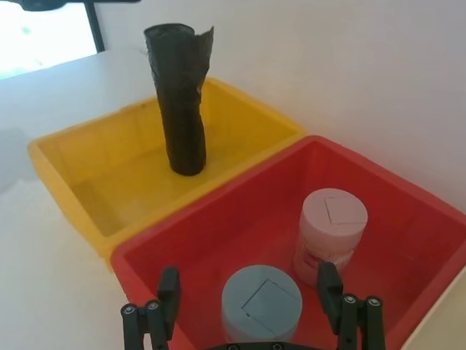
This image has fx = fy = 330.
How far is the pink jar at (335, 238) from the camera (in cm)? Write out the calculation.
True span ~ 4.6 cm
Opposite edges: (298, 231), (358, 243)
Span in pixels = sqrt((358 - 298)**2 + (243 - 231)**2) = 61 px
Depth = focal length * true span / span in pixels = 330 * 4.6 / 61 = 24.9 cm
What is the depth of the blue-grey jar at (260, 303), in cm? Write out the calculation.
True span ~ 4.9 cm
Opposite edges: (221, 303), (302, 303)
Span in pixels = 302 - 221 = 81 px
Depth = focal length * true span / span in pixels = 330 * 4.9 / 81 = 20.0 cm
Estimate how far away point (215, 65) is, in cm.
51.5
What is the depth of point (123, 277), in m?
0.230
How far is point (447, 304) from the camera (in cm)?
27.7
